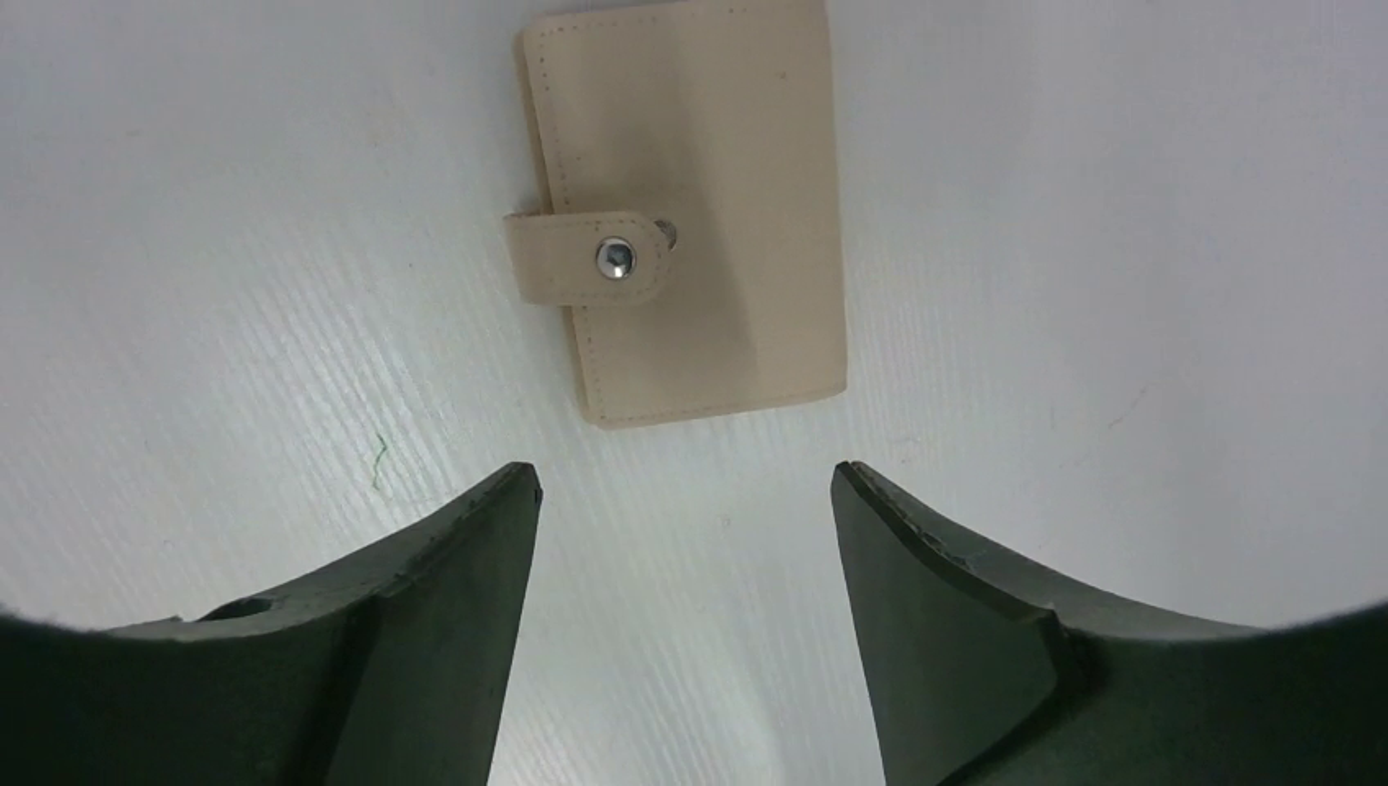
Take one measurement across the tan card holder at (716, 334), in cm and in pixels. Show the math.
True size ≈ 8.6 cm
Opposite edges: (506, 223), (837, 202)
Size in the image = √((837 - 506)² + (223 - 202)²) = 332 px
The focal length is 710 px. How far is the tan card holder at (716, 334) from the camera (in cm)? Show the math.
Distance from the camera = focal length × true size / size in the image = 710 × 8.6 / 332 = 18.4 cm
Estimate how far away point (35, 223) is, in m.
0.167
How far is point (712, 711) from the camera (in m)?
0.251
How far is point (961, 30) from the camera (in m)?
0.192
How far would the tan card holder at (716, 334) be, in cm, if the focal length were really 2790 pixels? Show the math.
Distance from the camera = focal length × true size / size in the image = 2790 × 8.6 / 332 = 72.3 cm
